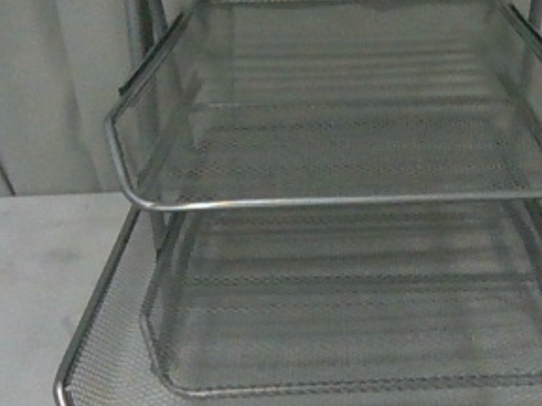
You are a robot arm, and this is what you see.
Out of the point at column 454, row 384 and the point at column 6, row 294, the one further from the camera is the point at column 6, row 294.
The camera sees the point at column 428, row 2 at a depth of 65.8 cm.
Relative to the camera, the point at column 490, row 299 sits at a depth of 55.7 cm.
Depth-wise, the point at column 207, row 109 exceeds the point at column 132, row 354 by 32.4 cm.
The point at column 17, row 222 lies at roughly 73.8 cm from the camera.
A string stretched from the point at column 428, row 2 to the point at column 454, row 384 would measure 34.4 cm.
